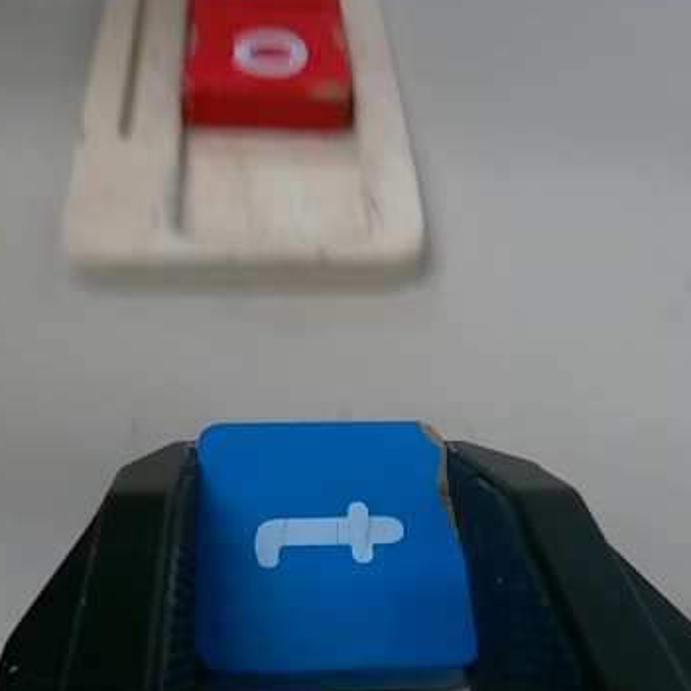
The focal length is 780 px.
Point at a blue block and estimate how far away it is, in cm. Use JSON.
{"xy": [329, 554], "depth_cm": 8.8}
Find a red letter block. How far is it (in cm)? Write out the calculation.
Location: (264, 69)
Endpoints: (188, 67), (349, 72)
Size in the image = √((349 - 188)² + (72 - 67)²) = 161 px
Physical size ≈ 3.0 cm
Depth = focal length × physical size / size in the image = 780 × 3.0 / 161 = 14.5 cm
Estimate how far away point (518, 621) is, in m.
0.072
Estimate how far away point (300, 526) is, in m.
0.090
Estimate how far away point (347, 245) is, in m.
0.128
